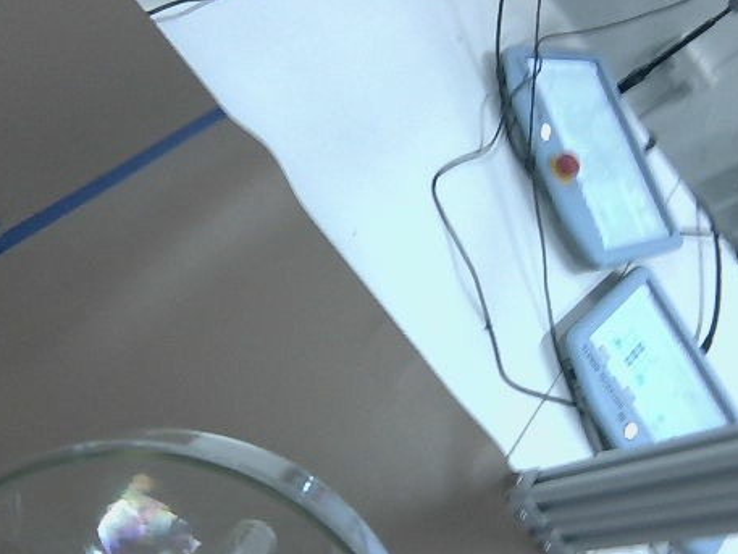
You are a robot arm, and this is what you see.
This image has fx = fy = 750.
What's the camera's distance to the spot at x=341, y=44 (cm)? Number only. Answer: 77.5
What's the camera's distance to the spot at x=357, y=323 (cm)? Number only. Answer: 55.6
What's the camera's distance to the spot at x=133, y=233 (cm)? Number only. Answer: 49.8
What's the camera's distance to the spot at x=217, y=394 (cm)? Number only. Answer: 48.0
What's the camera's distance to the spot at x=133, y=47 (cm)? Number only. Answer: 56.3
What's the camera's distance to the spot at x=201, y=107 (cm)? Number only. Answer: 57.0
